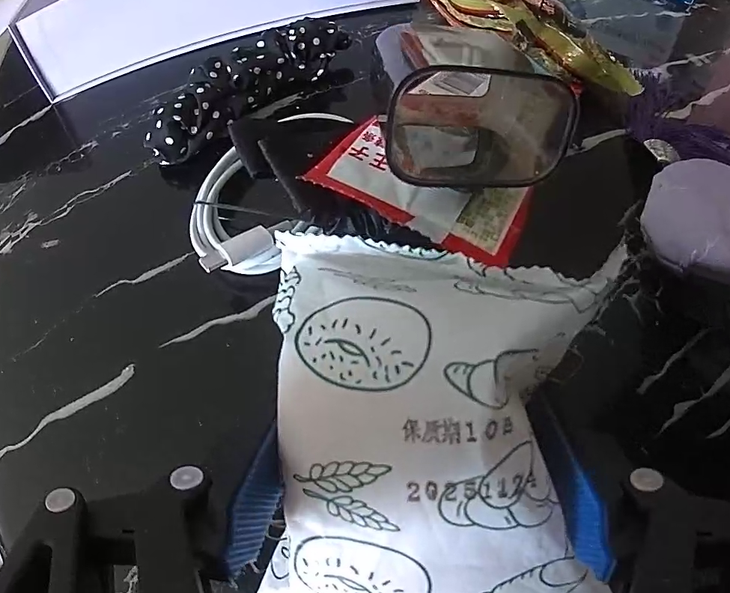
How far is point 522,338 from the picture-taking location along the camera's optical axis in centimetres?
8.9

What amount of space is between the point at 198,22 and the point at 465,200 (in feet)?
0.618

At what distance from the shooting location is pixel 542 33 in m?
0.160

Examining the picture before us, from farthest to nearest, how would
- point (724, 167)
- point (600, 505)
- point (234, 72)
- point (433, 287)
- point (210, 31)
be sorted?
point (210, 31), point (234, 72), point (724, 167), point (433, 287), point (600, 505)

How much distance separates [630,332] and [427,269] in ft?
0.278

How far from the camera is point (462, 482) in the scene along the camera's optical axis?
8.0cm

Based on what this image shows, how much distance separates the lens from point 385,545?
0.264 ft

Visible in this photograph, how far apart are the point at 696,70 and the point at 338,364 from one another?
10.87 inches

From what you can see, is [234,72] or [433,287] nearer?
[433,287]

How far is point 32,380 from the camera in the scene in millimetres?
139

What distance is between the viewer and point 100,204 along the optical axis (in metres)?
0.172

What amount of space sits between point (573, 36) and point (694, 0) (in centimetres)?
24.0

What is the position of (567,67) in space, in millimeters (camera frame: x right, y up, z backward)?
(88, 102, -172)

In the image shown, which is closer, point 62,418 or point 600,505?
point 600,505

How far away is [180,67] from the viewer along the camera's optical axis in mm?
211

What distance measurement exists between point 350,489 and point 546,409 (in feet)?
0.149

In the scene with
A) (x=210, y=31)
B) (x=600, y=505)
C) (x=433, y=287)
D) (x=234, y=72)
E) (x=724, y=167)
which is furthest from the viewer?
(x=210, y=31)

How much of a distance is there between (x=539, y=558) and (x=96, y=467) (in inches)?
5.18

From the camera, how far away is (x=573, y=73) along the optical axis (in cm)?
17.3

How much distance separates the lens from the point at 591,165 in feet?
0.548

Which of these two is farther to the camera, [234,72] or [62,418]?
[234,72]

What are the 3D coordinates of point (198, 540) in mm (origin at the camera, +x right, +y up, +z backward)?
(-30, -42, -68)

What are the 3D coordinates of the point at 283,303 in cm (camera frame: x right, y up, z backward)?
(-1.9, -0.2, -10.5)
